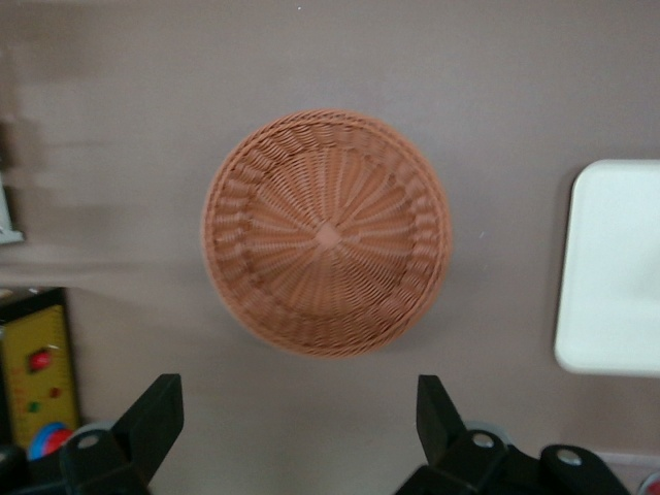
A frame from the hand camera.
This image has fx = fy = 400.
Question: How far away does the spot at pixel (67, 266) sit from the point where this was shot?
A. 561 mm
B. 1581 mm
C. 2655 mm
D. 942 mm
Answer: A.

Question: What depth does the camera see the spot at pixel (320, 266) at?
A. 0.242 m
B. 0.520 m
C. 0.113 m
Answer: B.

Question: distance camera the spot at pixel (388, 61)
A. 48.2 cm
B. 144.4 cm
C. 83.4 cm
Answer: A.

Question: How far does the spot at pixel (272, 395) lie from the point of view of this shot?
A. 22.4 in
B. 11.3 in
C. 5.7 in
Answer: A.

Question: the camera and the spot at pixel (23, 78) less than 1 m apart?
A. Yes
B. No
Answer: A.

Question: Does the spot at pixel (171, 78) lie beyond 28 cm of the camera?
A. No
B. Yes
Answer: B.

